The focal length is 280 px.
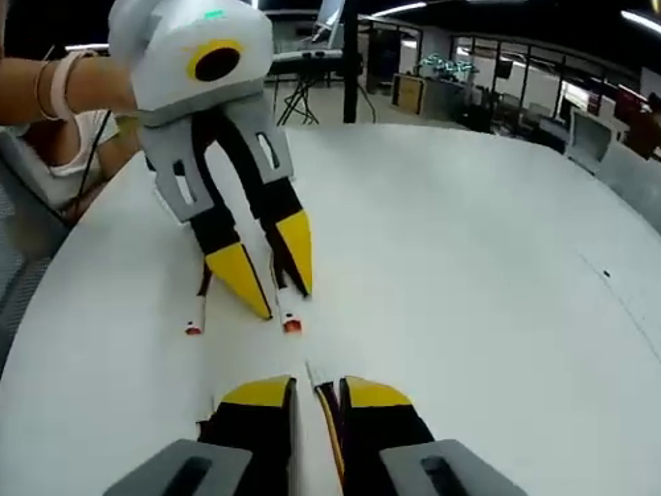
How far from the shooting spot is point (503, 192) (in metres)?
0.328

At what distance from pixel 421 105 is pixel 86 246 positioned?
15.717ft

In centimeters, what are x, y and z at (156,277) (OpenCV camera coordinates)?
(-13.1, 2.2, 17.9)

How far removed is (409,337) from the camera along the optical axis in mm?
152

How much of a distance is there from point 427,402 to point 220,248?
13.6 centimetres

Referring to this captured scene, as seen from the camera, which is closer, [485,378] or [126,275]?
[485,378]

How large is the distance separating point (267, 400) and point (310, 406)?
4.0 cm

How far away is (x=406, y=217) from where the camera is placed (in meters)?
0.256

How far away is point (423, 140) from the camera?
1.584 feet

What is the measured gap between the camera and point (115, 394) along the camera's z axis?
104 millimetres

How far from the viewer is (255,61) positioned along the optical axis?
11.3cm

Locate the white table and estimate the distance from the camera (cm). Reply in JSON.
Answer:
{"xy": [500, 279], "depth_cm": 19.2}

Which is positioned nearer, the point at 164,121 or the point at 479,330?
the point at 164,121

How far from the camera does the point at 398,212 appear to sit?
262 mm

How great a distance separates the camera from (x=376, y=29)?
157.52 inches

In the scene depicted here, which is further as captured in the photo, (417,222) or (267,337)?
(417,222)

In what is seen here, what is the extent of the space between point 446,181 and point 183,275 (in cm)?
31.8

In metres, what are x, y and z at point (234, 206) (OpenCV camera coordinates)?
(-0.094, -0.041, 0.262)

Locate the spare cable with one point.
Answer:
(194, 327)
